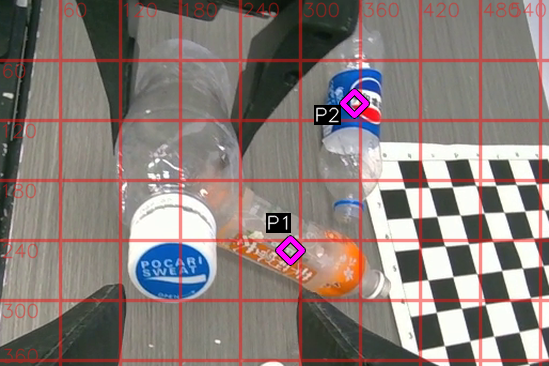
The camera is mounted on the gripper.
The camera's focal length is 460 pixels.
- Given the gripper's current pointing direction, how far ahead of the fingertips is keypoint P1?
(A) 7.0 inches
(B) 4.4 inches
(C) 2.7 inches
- A
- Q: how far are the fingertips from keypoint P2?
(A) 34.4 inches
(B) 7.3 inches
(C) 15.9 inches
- C
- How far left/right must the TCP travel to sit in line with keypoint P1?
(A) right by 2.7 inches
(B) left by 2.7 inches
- A
